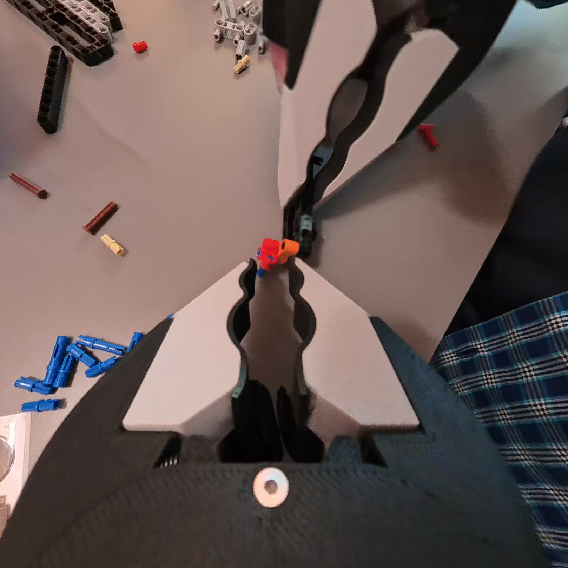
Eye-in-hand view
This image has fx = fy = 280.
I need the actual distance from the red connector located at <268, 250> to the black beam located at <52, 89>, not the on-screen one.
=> Around 18.4 cm.
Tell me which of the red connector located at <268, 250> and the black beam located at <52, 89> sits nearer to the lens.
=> The red connector.
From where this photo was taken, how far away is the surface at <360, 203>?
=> Around 20.2 cm.
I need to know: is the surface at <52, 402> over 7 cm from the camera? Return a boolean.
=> True
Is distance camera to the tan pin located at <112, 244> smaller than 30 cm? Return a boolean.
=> True
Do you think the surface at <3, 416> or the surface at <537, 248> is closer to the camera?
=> The surface at <3, 416>.
